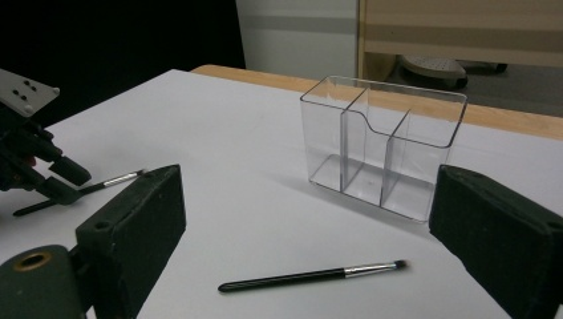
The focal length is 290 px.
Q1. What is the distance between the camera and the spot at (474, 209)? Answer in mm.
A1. 75

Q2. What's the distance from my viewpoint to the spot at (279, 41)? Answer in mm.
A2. 1695

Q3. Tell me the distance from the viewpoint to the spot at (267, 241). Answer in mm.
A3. 265

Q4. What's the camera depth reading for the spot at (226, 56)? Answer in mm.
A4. 1626

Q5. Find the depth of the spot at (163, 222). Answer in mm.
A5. 81

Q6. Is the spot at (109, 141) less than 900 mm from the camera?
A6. Yes

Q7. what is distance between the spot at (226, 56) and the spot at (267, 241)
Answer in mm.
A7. 1539

